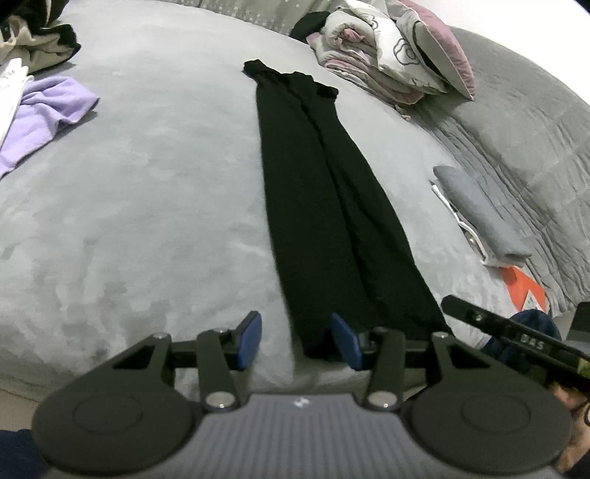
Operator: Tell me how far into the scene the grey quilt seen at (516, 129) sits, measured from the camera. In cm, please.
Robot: 67.9 centimeters
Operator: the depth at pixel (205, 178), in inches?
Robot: 8.7 inches
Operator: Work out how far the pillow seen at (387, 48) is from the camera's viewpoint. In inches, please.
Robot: 31.7 inches
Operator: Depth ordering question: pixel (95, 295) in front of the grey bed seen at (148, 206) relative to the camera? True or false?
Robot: true
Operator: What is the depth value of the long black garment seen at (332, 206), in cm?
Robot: 25.7 centimeters
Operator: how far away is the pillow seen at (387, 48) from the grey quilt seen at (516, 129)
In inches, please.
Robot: 22.6 inches
